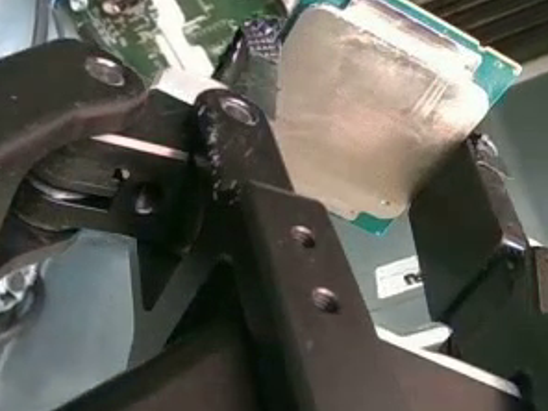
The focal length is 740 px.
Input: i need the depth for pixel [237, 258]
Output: 8.6 cm.
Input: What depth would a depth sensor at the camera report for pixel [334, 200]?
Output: 15.9 cm.
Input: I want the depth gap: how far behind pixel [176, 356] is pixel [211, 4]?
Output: 25.3 cm.
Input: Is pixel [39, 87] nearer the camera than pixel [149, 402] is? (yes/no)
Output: No.
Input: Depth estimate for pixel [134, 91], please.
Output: 10.5 cm.
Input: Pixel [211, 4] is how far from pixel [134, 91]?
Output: 23.4 cm.
